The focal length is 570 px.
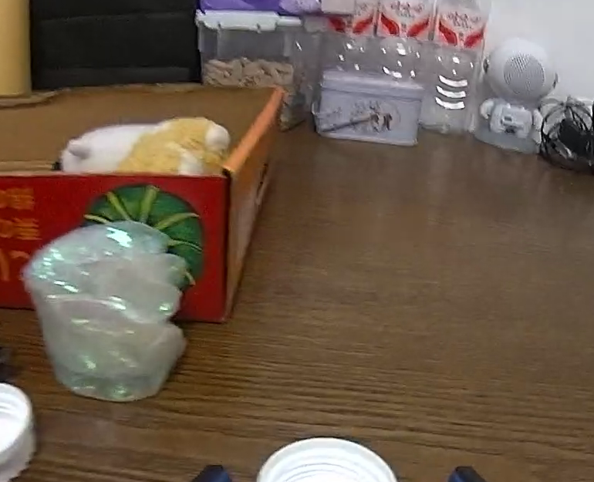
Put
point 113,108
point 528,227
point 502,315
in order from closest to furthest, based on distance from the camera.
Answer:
point 502,315 < point 528,227 < point 113,108

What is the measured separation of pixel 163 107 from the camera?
0.437m

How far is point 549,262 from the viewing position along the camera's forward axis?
0.347 meters

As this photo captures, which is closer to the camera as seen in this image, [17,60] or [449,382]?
[449,382]

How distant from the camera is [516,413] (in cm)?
21.0

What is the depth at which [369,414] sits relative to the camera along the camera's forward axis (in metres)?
0.207

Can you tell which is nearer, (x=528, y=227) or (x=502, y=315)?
(x=502, y=315)

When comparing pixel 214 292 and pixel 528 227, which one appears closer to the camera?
pixel 214 292

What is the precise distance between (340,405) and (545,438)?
0.081 meters

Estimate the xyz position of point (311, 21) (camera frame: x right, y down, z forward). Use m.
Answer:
(0.011, -0.224, 0.553)

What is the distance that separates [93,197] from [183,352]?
0.248 ft

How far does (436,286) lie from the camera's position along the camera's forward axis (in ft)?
0.999

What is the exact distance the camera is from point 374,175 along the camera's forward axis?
1.570 feet

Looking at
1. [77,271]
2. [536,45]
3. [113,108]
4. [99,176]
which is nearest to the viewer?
[77,271]

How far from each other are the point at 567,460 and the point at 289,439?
10.5cm

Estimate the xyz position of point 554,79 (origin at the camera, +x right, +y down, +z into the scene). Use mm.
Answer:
(291, -198, 603)

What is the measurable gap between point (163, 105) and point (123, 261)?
27.2 centimetres

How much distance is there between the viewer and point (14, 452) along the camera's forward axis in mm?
161

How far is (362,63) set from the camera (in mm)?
635

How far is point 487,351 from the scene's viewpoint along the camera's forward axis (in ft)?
0.819

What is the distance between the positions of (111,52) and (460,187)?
404mm

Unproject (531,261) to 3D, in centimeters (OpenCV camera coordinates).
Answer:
(14.9, 0.9, 34.5)

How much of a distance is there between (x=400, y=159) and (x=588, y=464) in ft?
1.250
